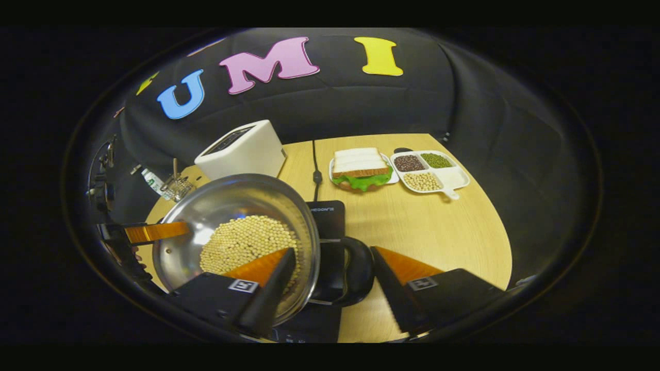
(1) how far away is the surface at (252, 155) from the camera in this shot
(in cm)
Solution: 25.4cm.
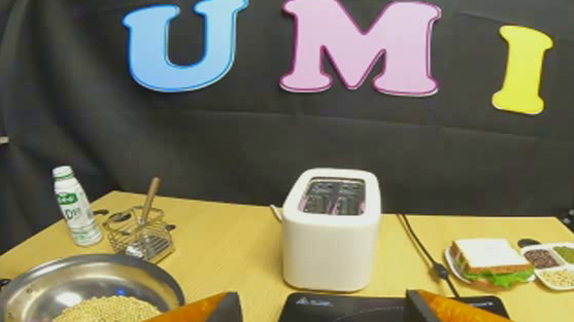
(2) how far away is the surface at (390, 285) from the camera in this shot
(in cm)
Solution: 38.9cm.
